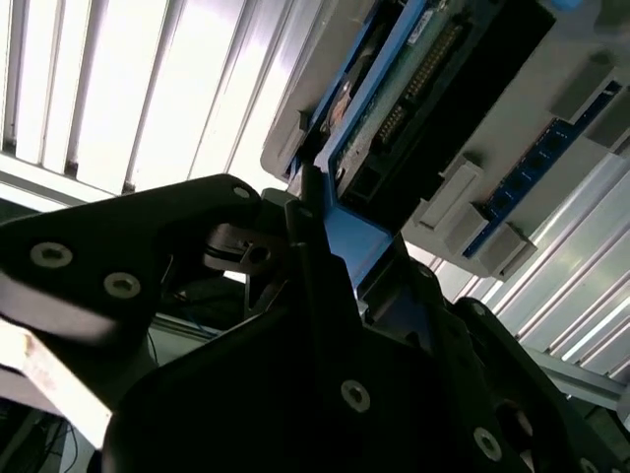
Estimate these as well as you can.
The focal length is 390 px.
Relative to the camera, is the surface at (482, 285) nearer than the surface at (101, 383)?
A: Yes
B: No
B
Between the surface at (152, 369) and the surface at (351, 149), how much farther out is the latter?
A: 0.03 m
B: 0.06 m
B
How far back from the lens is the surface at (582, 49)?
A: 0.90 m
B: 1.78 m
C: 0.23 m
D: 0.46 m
C
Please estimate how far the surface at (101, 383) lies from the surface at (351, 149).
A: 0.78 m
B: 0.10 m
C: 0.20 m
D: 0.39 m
B
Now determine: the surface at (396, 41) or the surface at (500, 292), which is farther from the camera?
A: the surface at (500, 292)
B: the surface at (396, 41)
A
